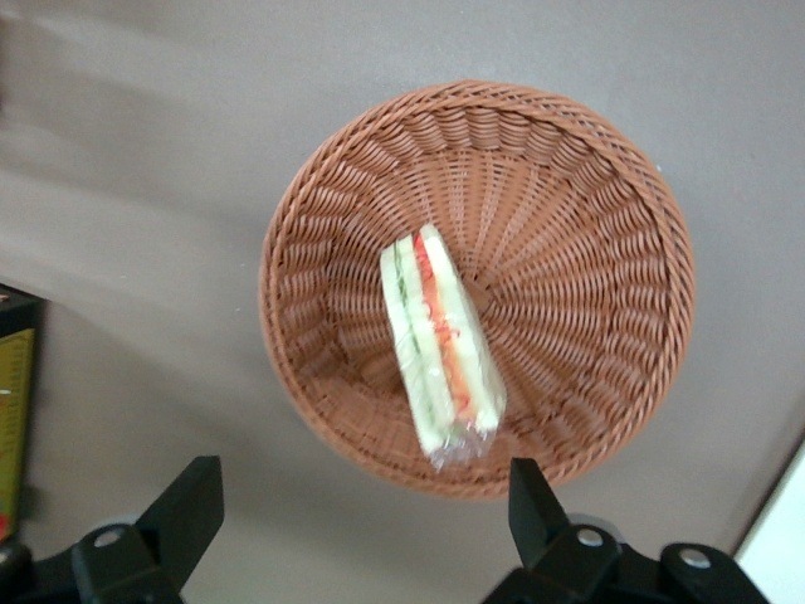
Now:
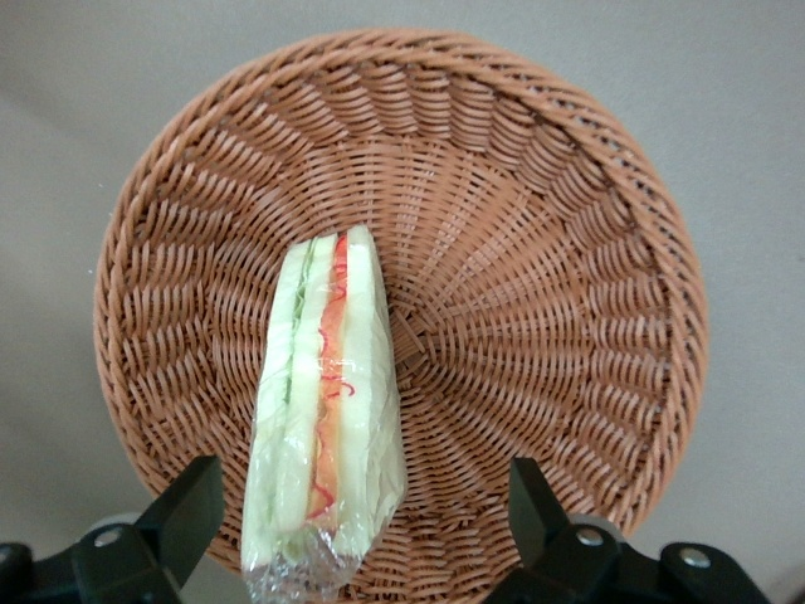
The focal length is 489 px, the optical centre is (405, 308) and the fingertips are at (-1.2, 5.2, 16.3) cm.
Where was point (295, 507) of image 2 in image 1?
[447, 409]
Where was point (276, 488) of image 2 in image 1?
[432, 401]
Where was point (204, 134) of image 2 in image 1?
[309, 193]
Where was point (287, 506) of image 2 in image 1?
[442, 410]
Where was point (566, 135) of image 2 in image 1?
[555, 126]
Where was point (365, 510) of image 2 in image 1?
[489, 402]
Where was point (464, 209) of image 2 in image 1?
[495, 192]
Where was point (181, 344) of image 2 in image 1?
[320, 340]
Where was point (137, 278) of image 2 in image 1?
[285, 302]
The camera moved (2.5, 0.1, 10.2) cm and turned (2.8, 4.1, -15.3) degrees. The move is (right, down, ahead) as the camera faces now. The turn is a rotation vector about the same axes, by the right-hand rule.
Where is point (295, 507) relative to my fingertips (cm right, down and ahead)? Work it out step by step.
Match in image 1: (447, 409)
Lens distortion: small
Corrected for the turn = (447, 409) rotated by (-2.8, -4.1, 15.3) degrees = (381, 437)
Parallax in x = 381 - 295 = 86 px
Pixels from centre = 381 - 405 = -24 px
Depth = (focal length × move right - pixels from centre × move ahead) / parallax = (489 × 2.5 - (-24) × 10.2) / 86 = (1222.5 - (-244.8)) / 86 = 1467.3 / 86 = 17.1 cm
Right of the camera = (x - centre x) × depth / focal length = (295 - 405) × 17.1 / 489 = -3.8 cm
Down from the camera = (y - centre y) × depth / focal length = (507 - 308) × 17.1 / 489 = 7.0 cm
Offset = (right, down, depth) - fingertips = (-3.8, 7.0, 17.1) - (-1.2, 5.2, 16.3) = (-2.6, 1.8, 0.8) cm
Between the fingers? maybe
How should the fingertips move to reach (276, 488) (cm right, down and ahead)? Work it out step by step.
Match in image 1: (432, 401)
Lens distortion: small
Corrected for the turn = (432, 401) rotated by (-2.8, -4.1, 15.3) degrees = (369, 425)
Parallax in x = 369 - 276 = 93 px
Pixels from centre = 369 - 405 = -36 px
Depth = (focal length × move right - pixels from centre × move ahead) / parallax = (489 × 2.5 - (-36) × 10.2) / 93 = (1222.5 - (-367.2)) / 93 = 1589.7 / 93 = 17.1 cm
Right of the camera = (x - centre x) × depth / focal length = (276 - 405) × 17.1 / 489 = -4.5 cm
Down from the camera = (y - centre y) × depth / focal length = (488 - 308) × 17.1 / 489 = 6.3 cm
Offset = (right, down, depth) - fingertips = (-4.5, 6.3, 17.1) - (-1.2, 5.2, 16.3) = (-3.3, 1.1, 0.8) cm
Between the fingers? maybe
